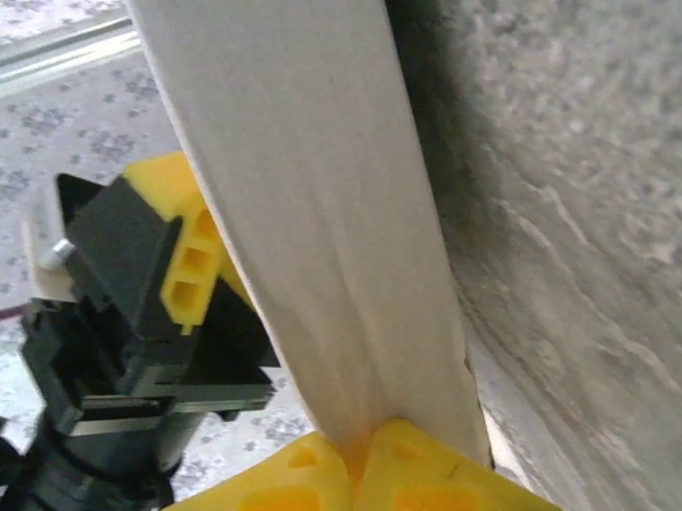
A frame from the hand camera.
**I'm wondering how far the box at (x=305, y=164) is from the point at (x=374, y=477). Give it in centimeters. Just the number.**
4.4

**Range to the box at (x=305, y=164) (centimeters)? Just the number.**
7.1

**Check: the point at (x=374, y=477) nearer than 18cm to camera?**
Yes

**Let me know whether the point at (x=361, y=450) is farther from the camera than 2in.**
Yes

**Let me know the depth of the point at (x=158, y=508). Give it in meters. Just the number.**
0.221

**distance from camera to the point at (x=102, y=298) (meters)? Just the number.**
0.180

